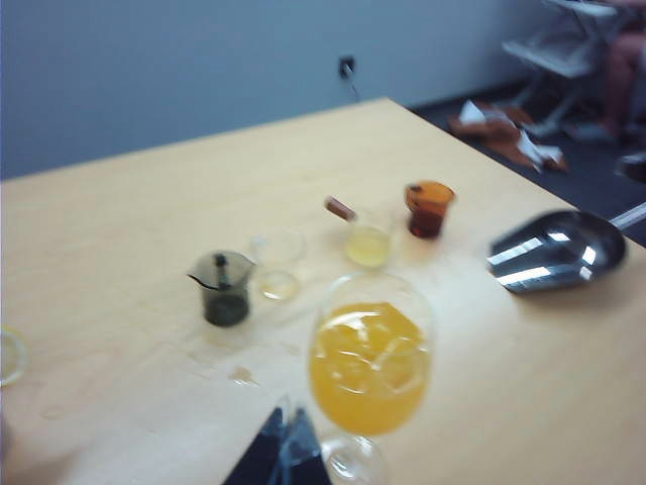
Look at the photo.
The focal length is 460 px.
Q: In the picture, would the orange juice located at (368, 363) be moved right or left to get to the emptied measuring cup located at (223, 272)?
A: Left
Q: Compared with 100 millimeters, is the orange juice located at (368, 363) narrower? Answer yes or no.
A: Yes
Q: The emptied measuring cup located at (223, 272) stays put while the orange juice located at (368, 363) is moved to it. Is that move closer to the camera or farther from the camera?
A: Farther
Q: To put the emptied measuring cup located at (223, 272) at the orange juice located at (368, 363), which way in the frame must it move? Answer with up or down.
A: Down
